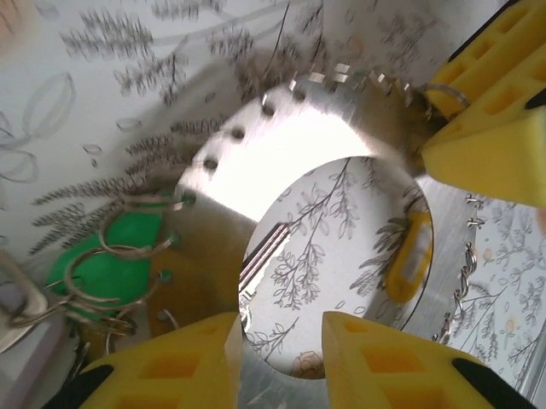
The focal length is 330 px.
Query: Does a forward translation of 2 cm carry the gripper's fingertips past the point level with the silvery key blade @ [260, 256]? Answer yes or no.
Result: no
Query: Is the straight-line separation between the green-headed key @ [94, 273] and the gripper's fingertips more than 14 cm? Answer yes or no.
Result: no
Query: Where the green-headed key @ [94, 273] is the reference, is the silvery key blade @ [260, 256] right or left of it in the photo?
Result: right
